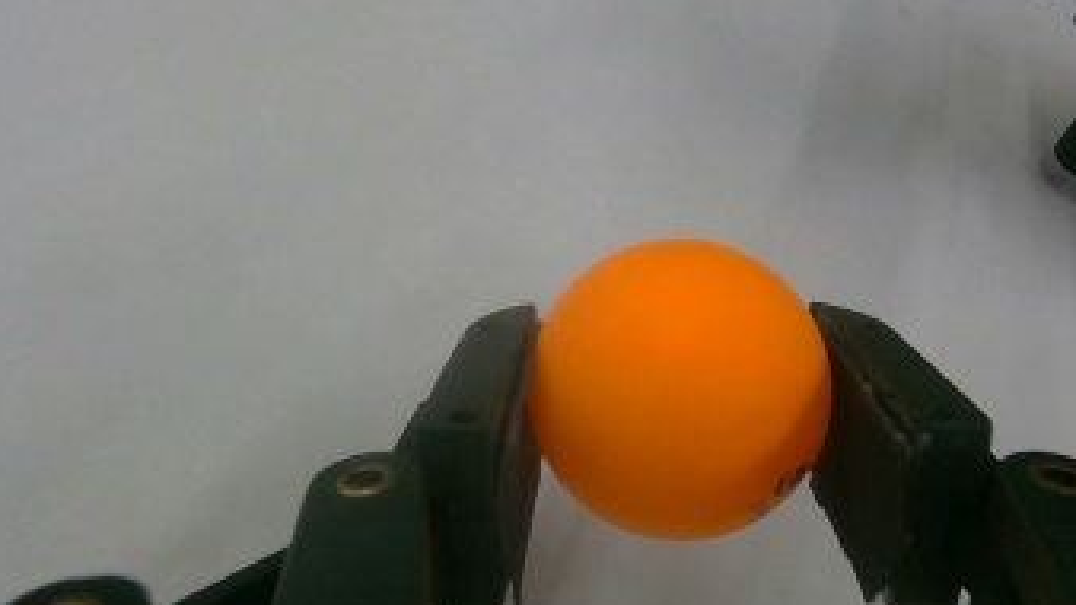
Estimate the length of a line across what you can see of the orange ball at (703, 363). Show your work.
True size ≈ 3.4 cm
Edges: (573, 494), (783, 284)
Size in pixels = √((783 - 573)² + (494 - 284)²) = 297 px
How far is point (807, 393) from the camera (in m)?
0.07
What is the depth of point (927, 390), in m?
0.07
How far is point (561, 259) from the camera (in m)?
0.18
